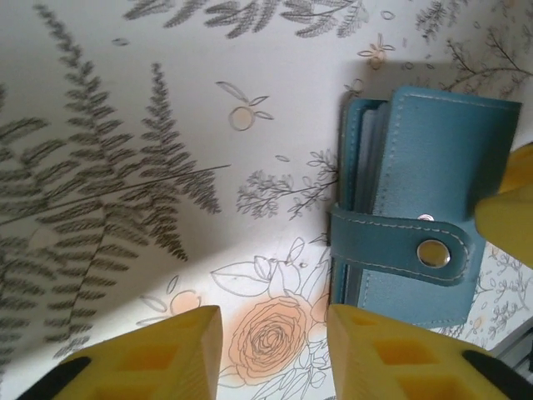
### What's the approach-axis offset to the card holder @ (x=425, y=153) from the fingertips? [millimeters] Answer in JSON.
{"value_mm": 50}

### How far should you strafe to line up with the card holder @ (x=425, y=153)? [millimeters] Answer in JSON. Use signs: + is right.
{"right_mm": 58}

### Vertical offset of the card holder @ (x=425, y=153) w.r.t. gripper axis, tool frame. [millimeters] Answer in JSON. Count up as positive.
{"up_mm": 34}

